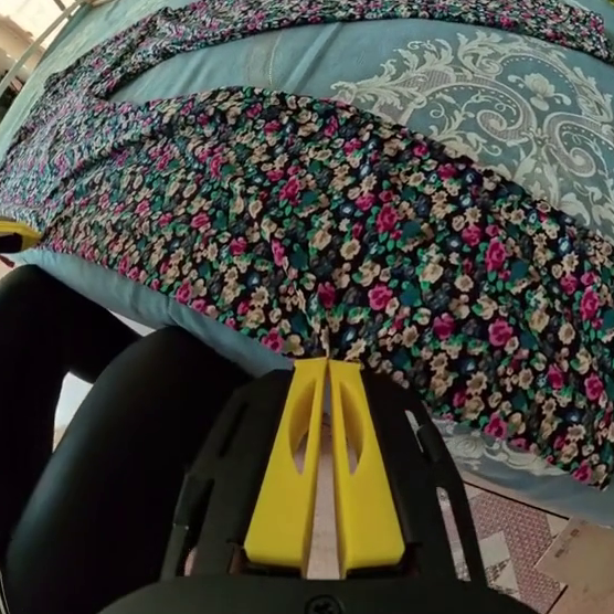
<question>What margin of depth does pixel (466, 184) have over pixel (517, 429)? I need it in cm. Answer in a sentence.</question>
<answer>Relative to the camera, pixel (466, 184) is deeper than pixel (517, 429) by 5.2 cm.</answer>
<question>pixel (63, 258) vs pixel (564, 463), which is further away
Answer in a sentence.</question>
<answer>Between pixel (564, 463) and pixel (63, 258), the one that lies farther from the camera is pixel (63, 258).</answer>
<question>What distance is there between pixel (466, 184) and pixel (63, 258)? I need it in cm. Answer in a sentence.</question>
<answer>The Euclidean distance from pixel (466, 184) to pixel (63, 258) measures 44.8 cm.</answer>
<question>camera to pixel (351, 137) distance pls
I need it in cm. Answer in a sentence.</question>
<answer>From the look of it, pixel (351, 137) is 25.8 cm from the camera.</answer>
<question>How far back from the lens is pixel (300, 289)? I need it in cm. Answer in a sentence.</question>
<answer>Pixel (300, 289) appears at a camera distance of 23.2 cm.</answer>
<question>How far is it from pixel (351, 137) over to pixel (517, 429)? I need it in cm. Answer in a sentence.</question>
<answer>The vector from pixel (351, 137) to pixel (517, 429) has a length of 26.7 cm.</answer>
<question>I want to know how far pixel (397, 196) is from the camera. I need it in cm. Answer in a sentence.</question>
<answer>Pixel (397, 196) sits 23.7 cm from the camera.</answer>
